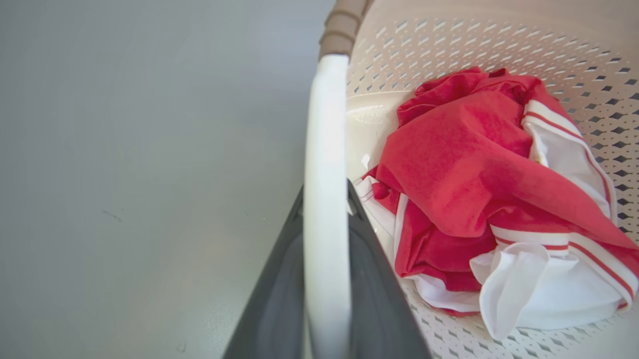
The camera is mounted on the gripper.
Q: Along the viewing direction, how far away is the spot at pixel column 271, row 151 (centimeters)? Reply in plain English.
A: Approximately 21.3 centimeters.
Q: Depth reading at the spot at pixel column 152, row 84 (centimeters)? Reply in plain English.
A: The depth is 19.0 centimeters.
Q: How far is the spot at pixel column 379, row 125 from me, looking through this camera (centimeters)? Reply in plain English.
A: 20.4 centimeters from the camera.
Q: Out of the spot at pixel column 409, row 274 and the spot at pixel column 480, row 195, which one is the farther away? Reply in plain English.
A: The spot at pixel column 409, row 274 is the more distant one.
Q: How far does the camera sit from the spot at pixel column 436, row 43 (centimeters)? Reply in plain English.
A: It's about 15.7 centimeters away.
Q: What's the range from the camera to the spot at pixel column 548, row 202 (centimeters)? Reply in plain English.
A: About 14.9 centimeters.
